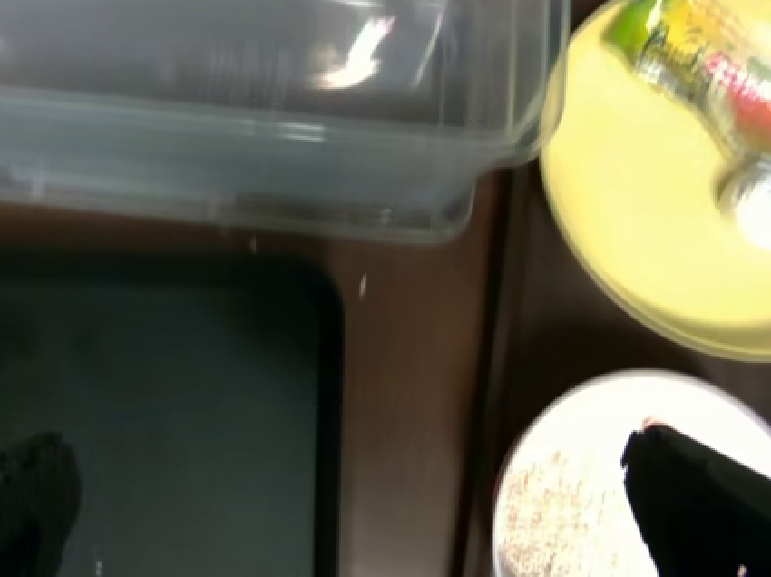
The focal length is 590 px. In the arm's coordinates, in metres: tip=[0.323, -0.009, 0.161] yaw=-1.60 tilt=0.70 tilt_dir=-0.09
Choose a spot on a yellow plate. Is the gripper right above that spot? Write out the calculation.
Yellow plate: pixel (755, 305)
Spot straight below the gripper: (325, 420)
Offset right in the picture ≈ 0.201 m
Offset up in the picture ≈ 0.052 m
Picture right, in the arm's axes = (cos(yaw), sin(yaw)) = (cos(-1.60), sin(-1.60)) = (-0.029, -1.000)
Picture up, in the arm's axes = (-sin(yaw), cos(yaw)) = (1.000, -0.029)
Move = offset right × picture right + offset up × picture up = 0.201 × (-0.029, -1.000) + 0.052 × (1.000, -0.029) = (0.046, -0.203) m
New position = tip + move = (0.323, -0.009) + (0.046, -0.203) = (0.369, -0.212) m
Distance to move = √(0.046² + (-0.203)²) = 0.208 m
Lined up (within 0.02 m)? 0.208 ≥ 0.02, so no
